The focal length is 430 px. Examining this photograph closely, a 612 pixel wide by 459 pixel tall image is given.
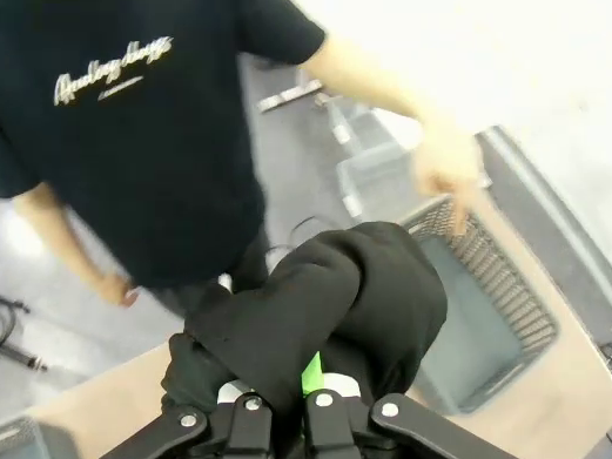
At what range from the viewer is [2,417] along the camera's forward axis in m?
1.38

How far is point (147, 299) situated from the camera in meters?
1.65

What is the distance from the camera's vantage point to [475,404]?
0.55m

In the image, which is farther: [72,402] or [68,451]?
[72,402]

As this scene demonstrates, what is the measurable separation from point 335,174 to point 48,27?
1619 millimetres

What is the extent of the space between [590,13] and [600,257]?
42.51 inches

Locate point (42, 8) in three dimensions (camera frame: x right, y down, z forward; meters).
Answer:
(-0.269, -0.228, 0.336)

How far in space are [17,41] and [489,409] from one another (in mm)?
849

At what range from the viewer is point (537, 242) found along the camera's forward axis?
5.712 feet

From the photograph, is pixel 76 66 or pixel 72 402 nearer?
pixel 76 66

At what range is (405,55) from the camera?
105.4cm

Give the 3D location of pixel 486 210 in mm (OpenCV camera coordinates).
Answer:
(367, -37, 809)

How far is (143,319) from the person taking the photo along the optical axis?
161.4cm

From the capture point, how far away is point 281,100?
6.906ft

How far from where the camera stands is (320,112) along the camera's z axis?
210.0cm

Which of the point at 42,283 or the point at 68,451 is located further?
the point at 42,283

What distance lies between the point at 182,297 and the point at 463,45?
1.01 meters
